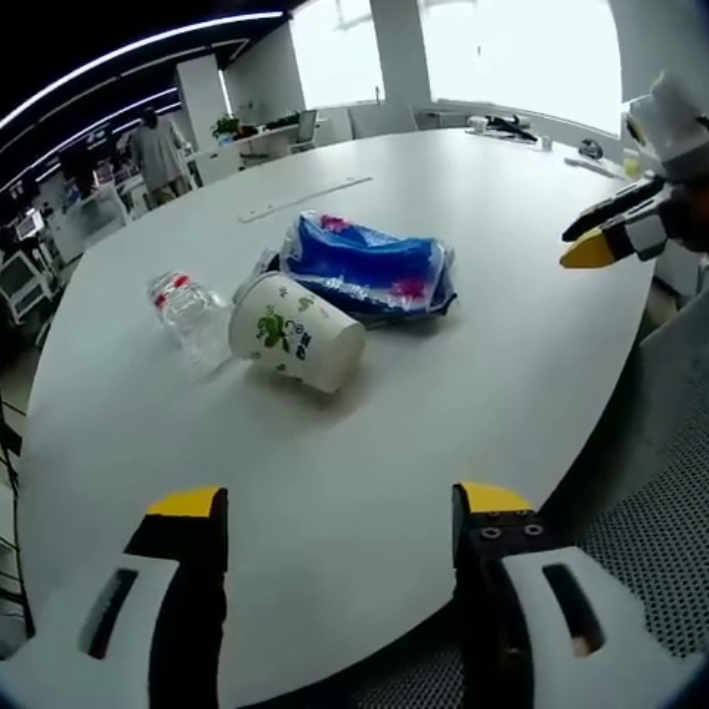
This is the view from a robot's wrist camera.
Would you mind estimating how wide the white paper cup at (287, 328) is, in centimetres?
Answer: About 5.7 cm.
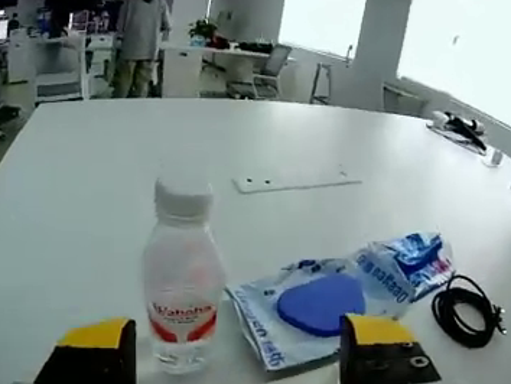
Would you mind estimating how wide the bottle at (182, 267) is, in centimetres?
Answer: About 4.7 cm.
